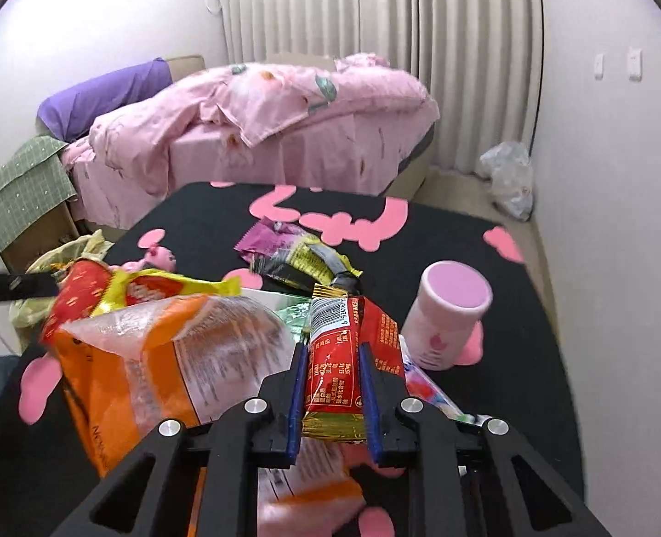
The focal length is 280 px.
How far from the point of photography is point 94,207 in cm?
105.9

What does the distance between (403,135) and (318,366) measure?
3.003 feet

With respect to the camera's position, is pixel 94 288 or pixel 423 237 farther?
pixel 423 237

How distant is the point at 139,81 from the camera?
1424 millimetres

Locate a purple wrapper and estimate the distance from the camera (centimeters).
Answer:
(271, 239), 29.1 centimeters

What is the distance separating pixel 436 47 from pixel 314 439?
2.21m

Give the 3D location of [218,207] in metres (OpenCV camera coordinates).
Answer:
(-0.157, -0.087, 0.371)

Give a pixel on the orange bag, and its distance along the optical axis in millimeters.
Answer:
(156, 368), 96 millimeters

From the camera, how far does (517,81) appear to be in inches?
50.84

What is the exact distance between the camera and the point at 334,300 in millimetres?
135

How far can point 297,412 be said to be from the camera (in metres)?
0.08

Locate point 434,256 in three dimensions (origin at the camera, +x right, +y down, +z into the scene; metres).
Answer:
(0.115, -0.014, 0.300)

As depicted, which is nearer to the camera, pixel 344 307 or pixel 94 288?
pixel 344 307

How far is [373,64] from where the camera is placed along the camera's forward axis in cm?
127.9

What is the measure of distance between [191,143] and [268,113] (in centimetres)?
24.3

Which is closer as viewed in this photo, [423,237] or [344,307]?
[344,307]

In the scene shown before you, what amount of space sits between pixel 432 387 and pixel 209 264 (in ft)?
0.77

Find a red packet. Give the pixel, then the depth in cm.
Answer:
[334,368], 10.2 cm

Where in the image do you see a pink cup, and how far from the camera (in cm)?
[449,322], 16.3 cm

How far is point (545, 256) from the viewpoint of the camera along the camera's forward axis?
1.02m

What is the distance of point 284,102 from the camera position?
410mm
